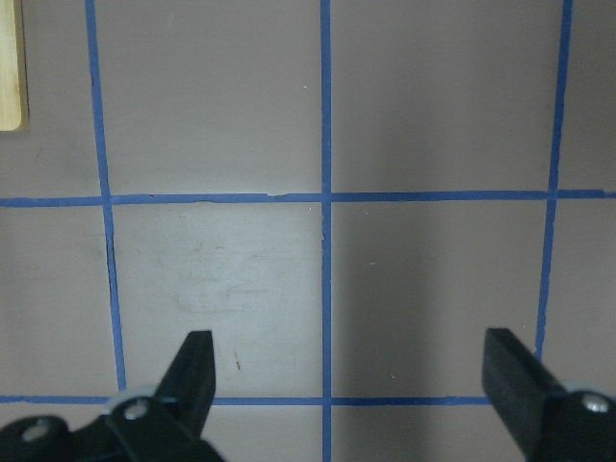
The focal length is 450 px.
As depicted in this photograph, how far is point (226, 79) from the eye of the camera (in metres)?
0.46

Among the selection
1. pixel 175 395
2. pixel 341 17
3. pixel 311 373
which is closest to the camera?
pixel 175 395

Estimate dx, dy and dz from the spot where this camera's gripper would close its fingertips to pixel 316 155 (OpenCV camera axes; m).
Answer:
(-0.011, -0.117, 0.314)

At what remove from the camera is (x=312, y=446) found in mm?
533

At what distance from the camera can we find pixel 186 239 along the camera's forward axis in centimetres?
49.2

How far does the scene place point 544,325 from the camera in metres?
0.50

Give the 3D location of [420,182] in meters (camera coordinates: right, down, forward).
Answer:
(0.110, -0.050, 0.476)

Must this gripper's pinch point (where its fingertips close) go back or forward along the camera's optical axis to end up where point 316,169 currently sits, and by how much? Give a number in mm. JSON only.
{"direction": "forward", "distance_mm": 317}

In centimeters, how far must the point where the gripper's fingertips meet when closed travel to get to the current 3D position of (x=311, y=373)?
38.0

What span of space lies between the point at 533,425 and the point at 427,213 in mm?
384

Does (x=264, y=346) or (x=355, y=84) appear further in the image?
(x=264, y=346)

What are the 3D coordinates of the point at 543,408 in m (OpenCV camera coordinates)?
(0.054, 0.043, 0.107)

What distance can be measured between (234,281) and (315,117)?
0.20 m

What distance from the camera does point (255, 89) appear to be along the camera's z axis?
18.24 inches

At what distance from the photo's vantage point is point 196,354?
0.13 m

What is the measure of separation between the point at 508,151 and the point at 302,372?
12.98 inches

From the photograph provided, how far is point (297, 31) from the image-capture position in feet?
1.48

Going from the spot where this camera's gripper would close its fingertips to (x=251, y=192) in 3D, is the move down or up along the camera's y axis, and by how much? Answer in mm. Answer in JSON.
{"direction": "up", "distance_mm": 79}

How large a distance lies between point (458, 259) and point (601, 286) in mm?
160

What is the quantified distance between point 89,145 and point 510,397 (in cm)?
47.9

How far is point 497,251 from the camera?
0.49m

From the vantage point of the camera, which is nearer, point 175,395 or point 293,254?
point 175,395

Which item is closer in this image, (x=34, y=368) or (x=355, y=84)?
(x=355, y=84)

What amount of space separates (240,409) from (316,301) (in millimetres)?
160

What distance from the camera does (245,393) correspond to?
0.52m

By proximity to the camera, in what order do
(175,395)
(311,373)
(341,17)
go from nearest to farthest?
1. (175,395)
2. (341,17)
3. (311,373)

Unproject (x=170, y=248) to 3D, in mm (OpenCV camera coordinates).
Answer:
(-159, 21, 494)
